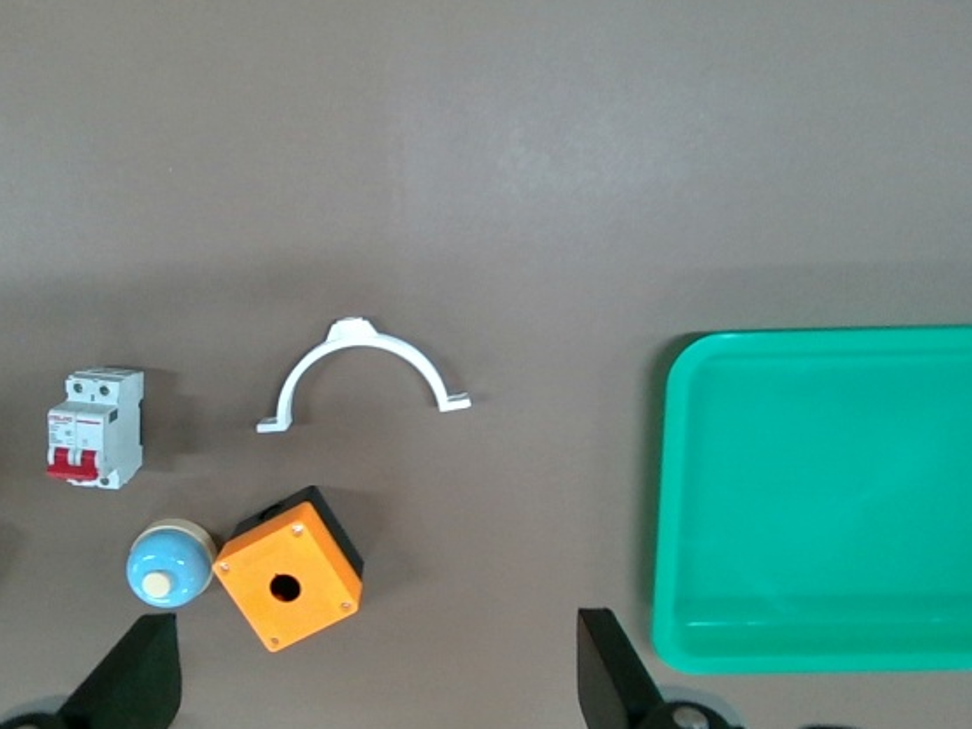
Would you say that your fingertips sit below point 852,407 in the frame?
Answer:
Yes.
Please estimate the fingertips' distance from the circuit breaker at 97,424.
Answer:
roughly 13 inches
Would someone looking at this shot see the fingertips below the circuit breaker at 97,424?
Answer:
Yes.
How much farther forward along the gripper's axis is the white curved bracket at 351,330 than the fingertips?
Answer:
Still 12 inches.
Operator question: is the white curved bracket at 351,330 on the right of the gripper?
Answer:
No
